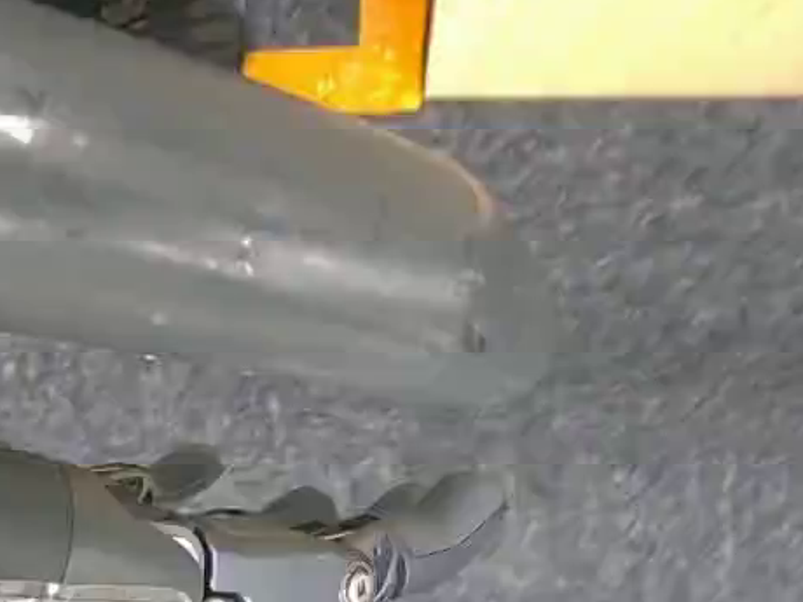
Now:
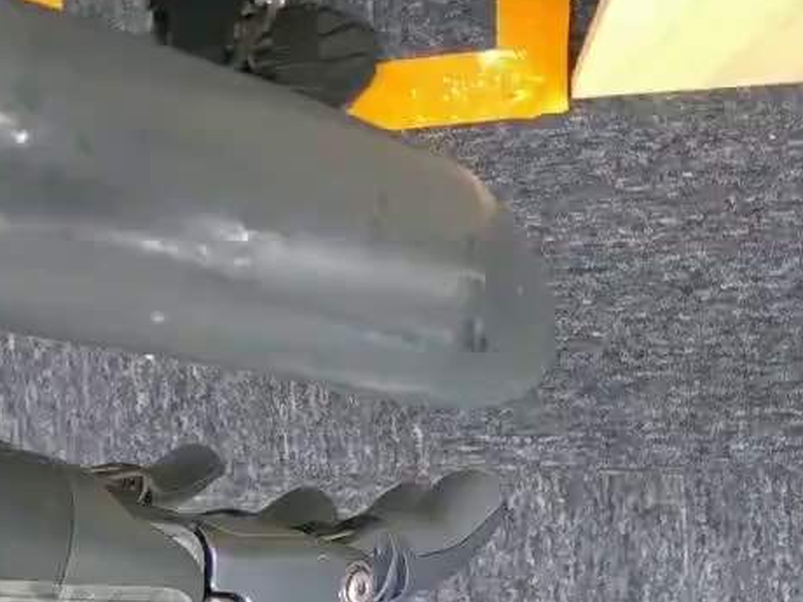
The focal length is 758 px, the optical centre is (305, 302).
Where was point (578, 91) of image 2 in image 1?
[430, 91]
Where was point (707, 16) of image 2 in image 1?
[526, 29]
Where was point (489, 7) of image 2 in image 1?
[354, 7]
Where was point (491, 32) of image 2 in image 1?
[355, 30]
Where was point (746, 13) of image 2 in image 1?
[559, 29]
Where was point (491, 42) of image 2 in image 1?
[354, 40]
